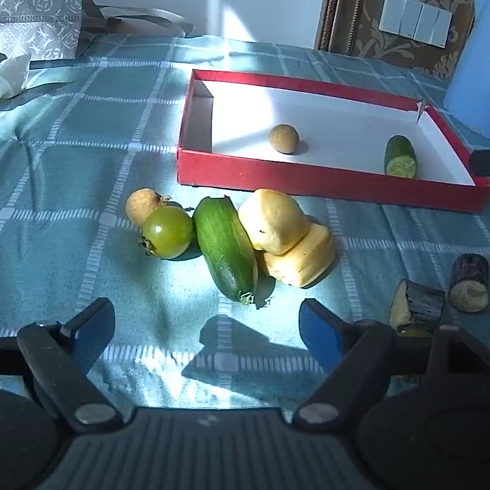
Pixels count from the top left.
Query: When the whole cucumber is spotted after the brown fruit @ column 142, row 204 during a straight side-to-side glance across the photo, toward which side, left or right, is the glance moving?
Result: right
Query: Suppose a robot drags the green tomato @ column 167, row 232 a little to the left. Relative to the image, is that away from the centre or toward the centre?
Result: away from the centre
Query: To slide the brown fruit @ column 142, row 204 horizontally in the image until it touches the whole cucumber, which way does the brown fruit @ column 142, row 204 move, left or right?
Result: right
